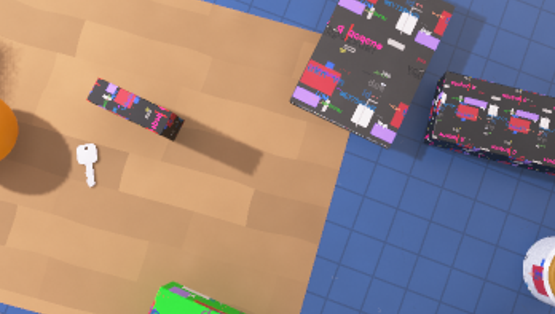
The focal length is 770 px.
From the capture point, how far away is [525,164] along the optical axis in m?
0.865

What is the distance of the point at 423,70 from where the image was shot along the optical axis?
887 millimetres

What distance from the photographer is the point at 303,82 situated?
0.894 metres

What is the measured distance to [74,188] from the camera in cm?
92.7

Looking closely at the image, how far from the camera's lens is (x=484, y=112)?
83.5 cm
